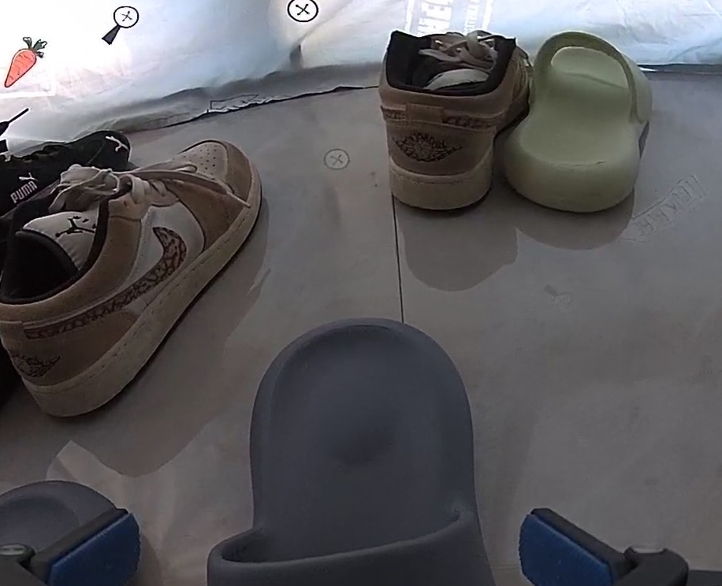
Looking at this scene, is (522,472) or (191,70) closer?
(522,472)

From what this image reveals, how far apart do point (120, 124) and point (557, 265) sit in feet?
1.656

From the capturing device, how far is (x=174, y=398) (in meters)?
0.323

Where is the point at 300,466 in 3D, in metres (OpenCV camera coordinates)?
(-0.026, 0.076, 0.250)

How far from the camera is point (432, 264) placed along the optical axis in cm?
37.7

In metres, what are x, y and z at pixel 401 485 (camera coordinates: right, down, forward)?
(0.018, 0.080, 0.238)

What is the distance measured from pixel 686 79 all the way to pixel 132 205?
0.578 meters

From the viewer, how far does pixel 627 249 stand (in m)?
0.366

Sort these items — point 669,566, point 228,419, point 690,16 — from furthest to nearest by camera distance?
1. point 690,16
2. point 228,419
3. point 669,566

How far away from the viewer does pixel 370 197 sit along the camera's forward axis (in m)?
0.442

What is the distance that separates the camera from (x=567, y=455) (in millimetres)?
265

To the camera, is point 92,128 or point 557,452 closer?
point 557,452

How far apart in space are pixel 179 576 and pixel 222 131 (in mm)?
445

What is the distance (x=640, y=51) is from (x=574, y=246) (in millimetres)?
343

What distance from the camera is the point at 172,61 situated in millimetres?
593

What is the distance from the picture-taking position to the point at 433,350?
0.932ft

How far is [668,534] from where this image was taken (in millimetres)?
226

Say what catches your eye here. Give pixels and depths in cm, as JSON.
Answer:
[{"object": "tan sneaker", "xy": [448, 126], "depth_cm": 36.9}, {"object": "green slide", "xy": [574, 126], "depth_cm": 42.9}, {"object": "grey floor", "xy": [686, 393], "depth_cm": 27.9}]
